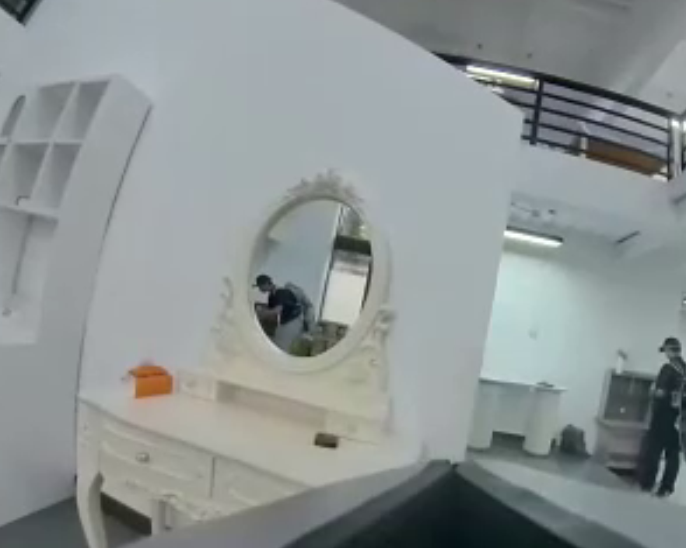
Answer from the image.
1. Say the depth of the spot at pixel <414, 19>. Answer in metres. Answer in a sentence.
The spot at pixel <414, 19> sits about 5.02 metres away.
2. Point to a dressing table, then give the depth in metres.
<211, 453>, 0.84 metres
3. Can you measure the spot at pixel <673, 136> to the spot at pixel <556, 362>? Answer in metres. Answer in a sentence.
The distance is about 2.91 metres.
